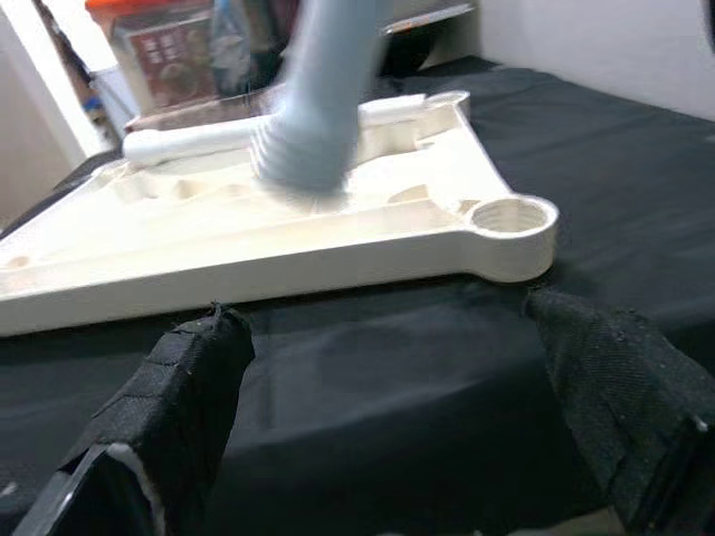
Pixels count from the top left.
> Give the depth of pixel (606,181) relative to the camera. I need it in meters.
0.372 meters
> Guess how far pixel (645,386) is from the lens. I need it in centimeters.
6.8 centimeters
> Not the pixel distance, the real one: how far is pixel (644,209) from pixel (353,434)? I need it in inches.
10.4 inches
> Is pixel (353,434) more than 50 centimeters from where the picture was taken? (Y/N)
N
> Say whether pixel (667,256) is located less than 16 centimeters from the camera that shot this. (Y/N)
N
